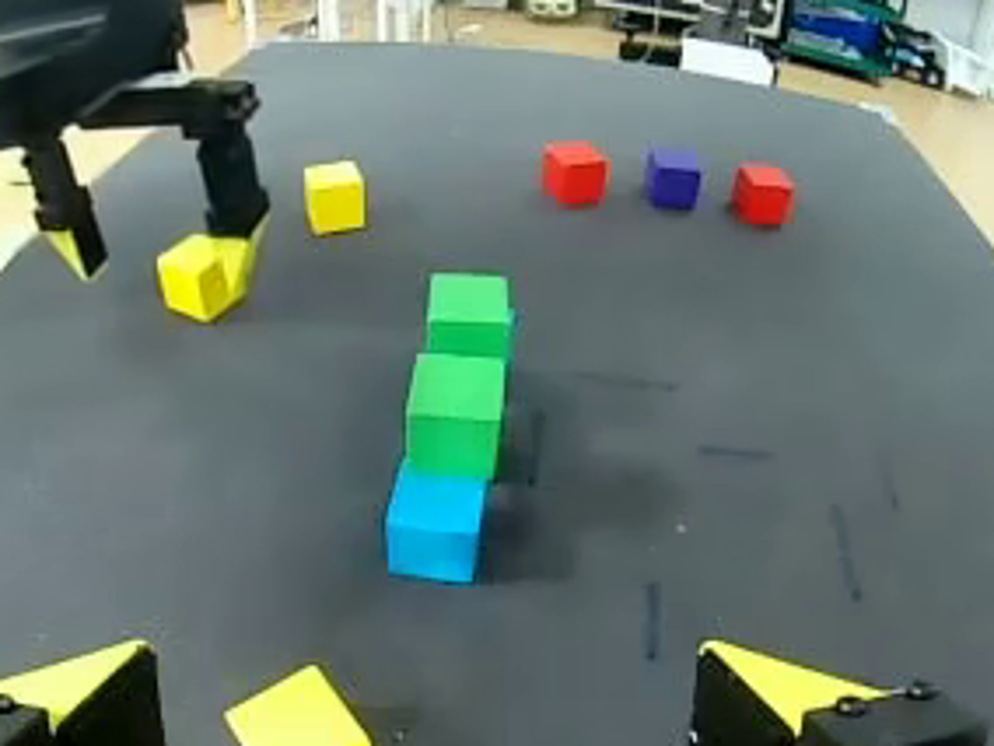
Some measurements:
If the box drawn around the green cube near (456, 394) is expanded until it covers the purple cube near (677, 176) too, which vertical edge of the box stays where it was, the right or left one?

left

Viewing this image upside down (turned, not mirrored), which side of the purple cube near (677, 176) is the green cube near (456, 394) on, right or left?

right

